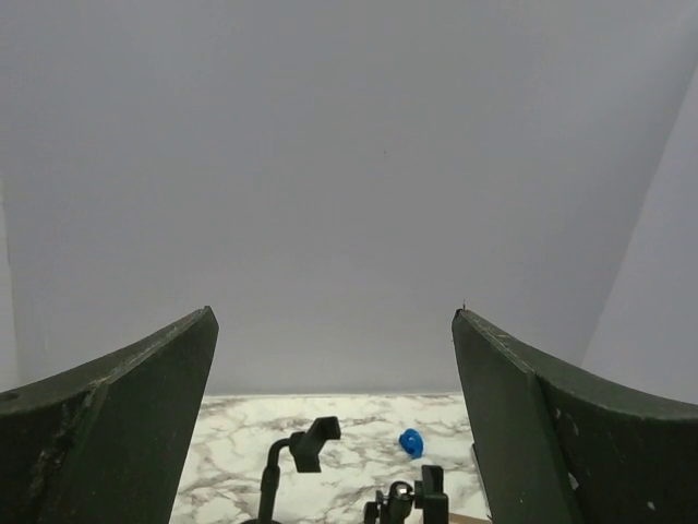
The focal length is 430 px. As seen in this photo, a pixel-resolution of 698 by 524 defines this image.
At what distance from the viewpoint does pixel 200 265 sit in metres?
0.727

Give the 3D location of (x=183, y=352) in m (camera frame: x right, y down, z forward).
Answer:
(-0.048, 0.024, 0.122)

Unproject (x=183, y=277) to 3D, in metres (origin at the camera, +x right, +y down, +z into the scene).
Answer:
(-0.287, 0.018, 0.727)

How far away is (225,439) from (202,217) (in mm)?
369

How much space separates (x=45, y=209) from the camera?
63.3 centimetres

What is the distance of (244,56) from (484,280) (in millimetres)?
617

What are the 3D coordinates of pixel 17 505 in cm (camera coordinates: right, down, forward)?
(-5.2, 3.7, 6.5)

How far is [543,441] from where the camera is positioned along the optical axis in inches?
3.16

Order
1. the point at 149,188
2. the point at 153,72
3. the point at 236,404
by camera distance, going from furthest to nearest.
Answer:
the point at 236,404 → the point at 149,188 → the point at 153,72

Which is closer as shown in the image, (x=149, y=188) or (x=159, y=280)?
(x=149, y=188)

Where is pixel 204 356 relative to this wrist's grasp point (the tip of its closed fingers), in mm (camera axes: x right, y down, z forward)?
(-42, 10, -10)

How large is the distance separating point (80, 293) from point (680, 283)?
1.127 meters

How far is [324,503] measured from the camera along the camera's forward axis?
623 millimetres

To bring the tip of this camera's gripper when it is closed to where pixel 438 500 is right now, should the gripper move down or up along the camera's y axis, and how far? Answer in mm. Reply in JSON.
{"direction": "down", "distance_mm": 206}

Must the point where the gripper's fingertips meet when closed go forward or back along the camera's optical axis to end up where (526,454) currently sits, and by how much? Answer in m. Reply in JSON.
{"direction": "back", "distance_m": 0.060}

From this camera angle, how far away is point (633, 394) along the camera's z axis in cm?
7.7

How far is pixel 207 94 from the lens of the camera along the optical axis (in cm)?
63.9

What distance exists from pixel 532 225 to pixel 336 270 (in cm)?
42.2

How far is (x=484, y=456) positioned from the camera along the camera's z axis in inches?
4.57

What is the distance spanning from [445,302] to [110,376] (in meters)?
0.843

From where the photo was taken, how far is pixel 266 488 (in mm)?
481

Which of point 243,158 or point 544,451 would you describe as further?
point 243,158

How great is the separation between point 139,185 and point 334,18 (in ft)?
1.294

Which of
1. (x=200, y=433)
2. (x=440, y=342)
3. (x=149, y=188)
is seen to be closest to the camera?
(x=149, y=188)

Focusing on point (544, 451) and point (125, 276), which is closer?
point (544, 451)

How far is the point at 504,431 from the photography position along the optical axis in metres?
0.101

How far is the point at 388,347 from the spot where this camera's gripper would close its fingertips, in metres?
0.762
